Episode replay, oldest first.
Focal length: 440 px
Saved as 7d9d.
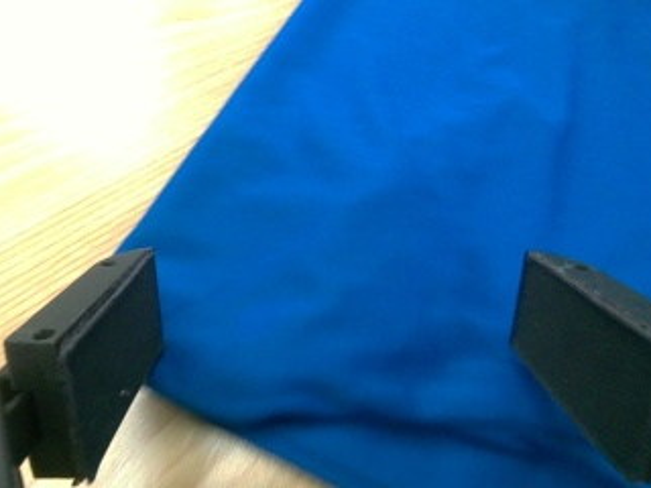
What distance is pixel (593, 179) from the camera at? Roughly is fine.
About 14 cm from the camera.
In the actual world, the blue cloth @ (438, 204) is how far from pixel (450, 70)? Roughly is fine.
It comes to 6 cm.
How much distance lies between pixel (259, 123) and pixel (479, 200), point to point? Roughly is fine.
Estimated: 7 cm.
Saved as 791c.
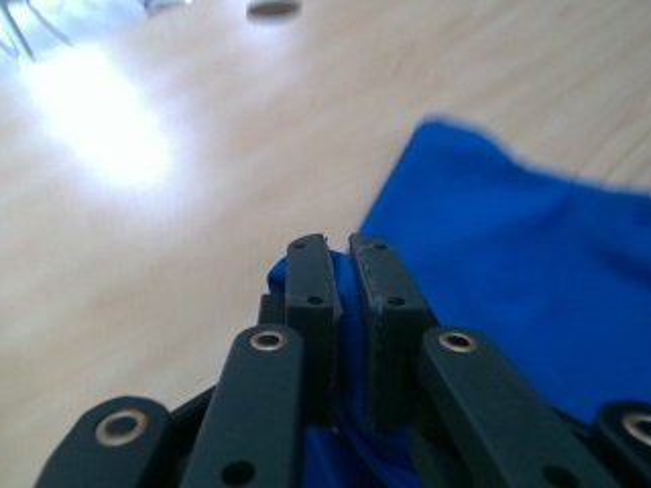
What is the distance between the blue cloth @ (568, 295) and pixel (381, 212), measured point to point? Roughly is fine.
Best guess: 9 cm.
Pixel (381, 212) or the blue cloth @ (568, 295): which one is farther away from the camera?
That's pixel (381, 212).
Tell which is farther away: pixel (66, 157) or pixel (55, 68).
Pixel (55, 68), it's more distant.
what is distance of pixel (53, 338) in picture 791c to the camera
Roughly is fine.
Roughly 18 cm.
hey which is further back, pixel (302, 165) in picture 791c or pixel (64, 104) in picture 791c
That would be pixel (64, 104) in picture 791c.
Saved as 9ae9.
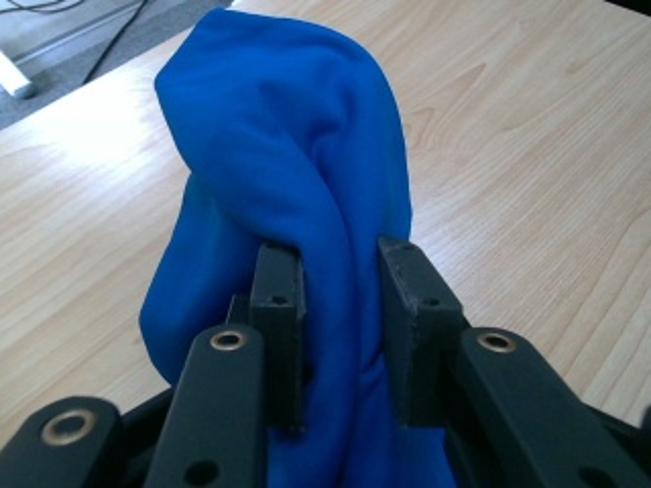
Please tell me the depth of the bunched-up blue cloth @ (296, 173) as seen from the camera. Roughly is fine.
Approximately 10 cm.
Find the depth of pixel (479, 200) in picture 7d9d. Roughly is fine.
Around 14 cm.
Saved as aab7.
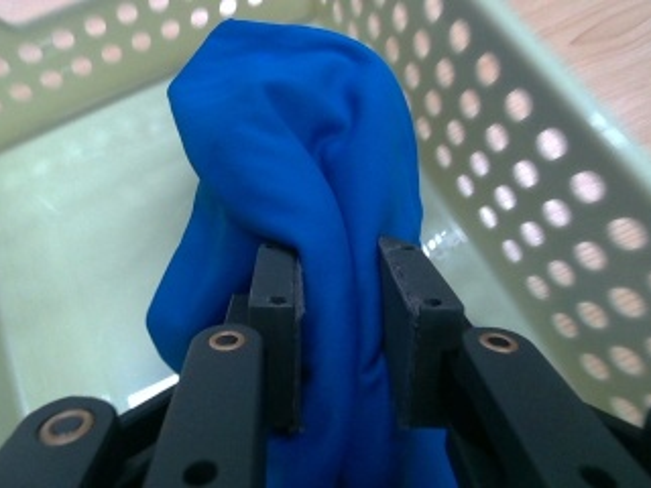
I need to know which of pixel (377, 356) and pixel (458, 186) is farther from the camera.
pixel (458, 186)
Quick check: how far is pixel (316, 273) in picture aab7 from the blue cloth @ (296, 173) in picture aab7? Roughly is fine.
Straight line: 2 cm.
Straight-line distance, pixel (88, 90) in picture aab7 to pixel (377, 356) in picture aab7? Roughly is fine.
roughly 19 cm
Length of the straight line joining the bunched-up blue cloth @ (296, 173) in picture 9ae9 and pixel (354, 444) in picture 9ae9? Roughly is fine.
Best guess: 6 cm.
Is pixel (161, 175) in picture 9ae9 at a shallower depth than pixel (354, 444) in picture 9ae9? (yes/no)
No.
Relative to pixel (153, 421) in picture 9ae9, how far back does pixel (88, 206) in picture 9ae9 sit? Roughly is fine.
Something like 21 cm.
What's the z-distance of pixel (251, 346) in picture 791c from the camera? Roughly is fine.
About 7 cm.
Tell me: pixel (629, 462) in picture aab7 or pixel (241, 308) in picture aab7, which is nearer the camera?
I'd say pixel (629, 462) in picture aab7.
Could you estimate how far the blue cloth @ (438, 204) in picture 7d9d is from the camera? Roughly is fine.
13 cm or so.
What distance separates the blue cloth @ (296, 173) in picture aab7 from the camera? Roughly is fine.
Depth: 10 cm.
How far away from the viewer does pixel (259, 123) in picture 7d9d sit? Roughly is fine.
14 cm.
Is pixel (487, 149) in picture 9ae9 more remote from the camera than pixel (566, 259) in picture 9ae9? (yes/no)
Yes.
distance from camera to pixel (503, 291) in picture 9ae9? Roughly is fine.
Pixel (503, 291) in picture 9ae9 sits about 25 cm away.
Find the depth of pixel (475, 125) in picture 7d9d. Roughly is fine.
Around 15 cm.
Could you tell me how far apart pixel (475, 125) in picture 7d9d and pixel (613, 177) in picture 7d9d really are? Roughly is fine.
It's about 5 cm.
